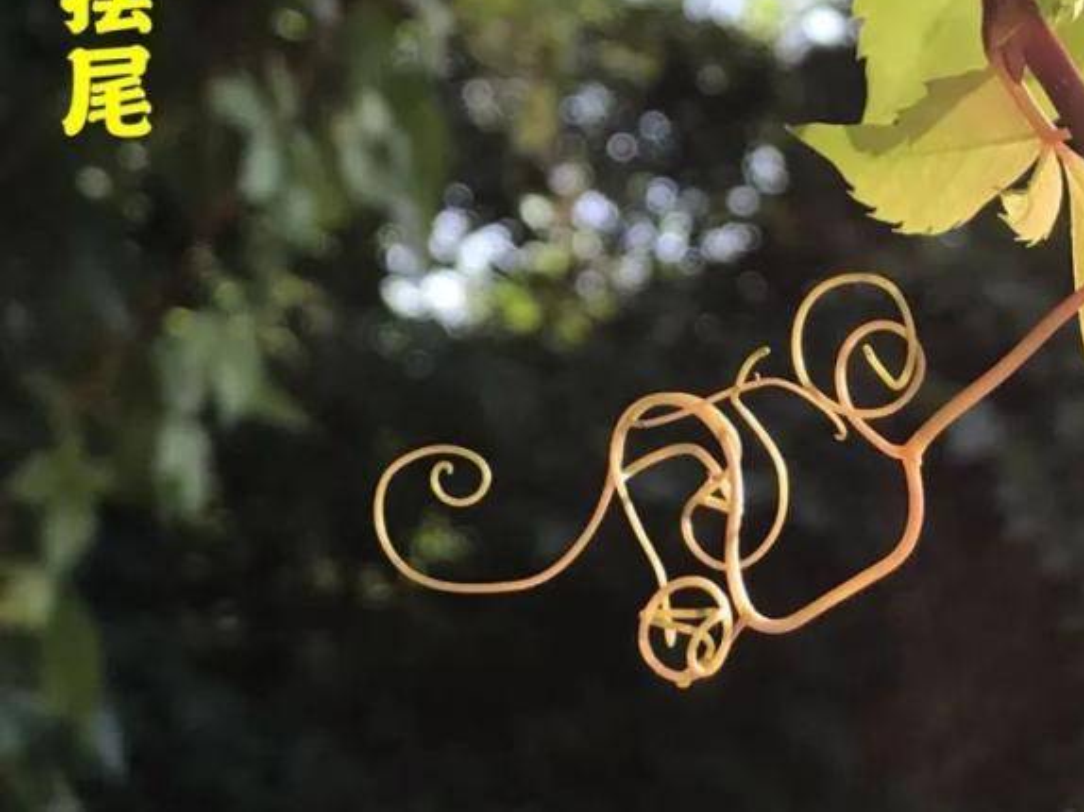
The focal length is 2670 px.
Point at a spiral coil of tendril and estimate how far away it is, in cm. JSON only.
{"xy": [724, 425], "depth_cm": 26.9}
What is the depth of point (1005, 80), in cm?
26.0
